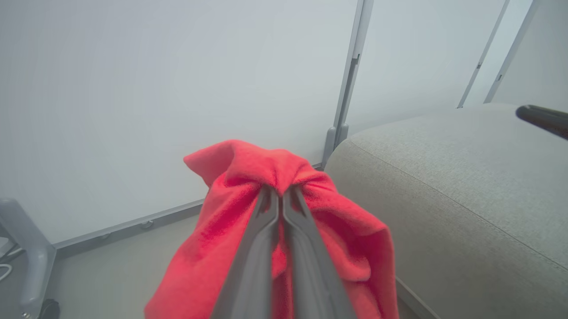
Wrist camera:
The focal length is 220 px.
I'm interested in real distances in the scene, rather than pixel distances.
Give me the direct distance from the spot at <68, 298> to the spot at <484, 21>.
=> 195.4 centimeters
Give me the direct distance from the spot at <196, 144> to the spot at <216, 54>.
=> 24.2 centimeters
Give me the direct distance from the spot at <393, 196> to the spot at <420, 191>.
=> 5.0 centimeters
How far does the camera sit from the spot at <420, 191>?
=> 40.8 centimeters
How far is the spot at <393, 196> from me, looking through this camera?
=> 44.4 centimeters
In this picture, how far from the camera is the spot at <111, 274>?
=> 56.0 centimeters
